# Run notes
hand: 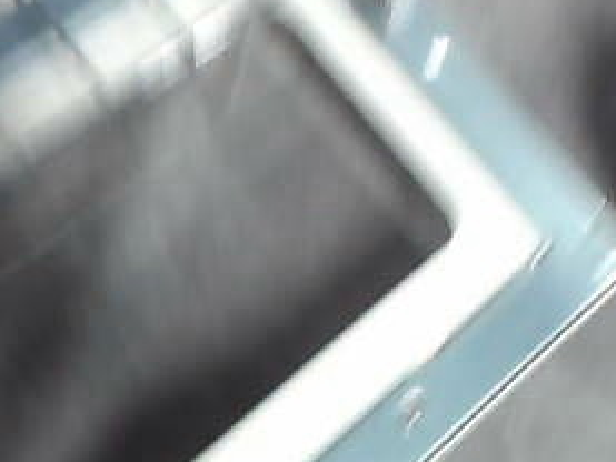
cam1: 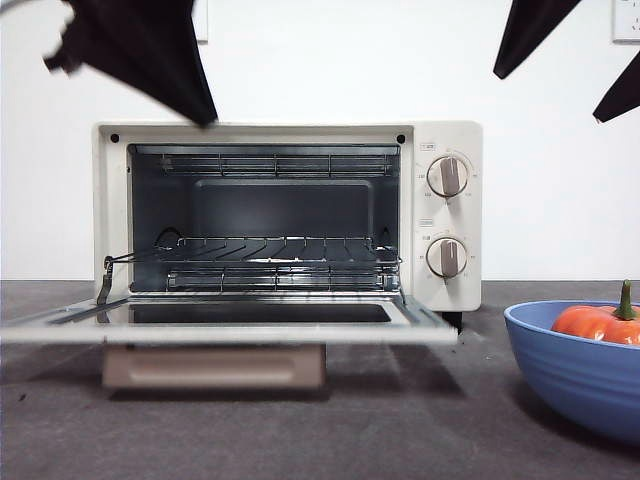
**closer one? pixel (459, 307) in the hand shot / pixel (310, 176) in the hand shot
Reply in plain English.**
It's pixel (459, 307) in the hand shot.

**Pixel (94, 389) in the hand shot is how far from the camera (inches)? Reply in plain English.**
11.3 in or so.

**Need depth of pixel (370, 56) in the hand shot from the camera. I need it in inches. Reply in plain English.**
It's about 12.0 in away.

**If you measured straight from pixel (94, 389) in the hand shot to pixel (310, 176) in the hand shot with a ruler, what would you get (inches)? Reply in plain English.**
Somewhere around 3.7 in.

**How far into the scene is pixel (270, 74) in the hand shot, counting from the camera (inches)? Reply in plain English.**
Pixel (270, 74) in the hand shot sits about 13.0 in away.

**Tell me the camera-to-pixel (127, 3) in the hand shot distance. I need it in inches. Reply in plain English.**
I'd estimate 12.2 in.

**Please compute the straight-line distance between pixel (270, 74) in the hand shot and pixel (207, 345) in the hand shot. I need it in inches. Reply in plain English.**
The distance is about 3.6 in.

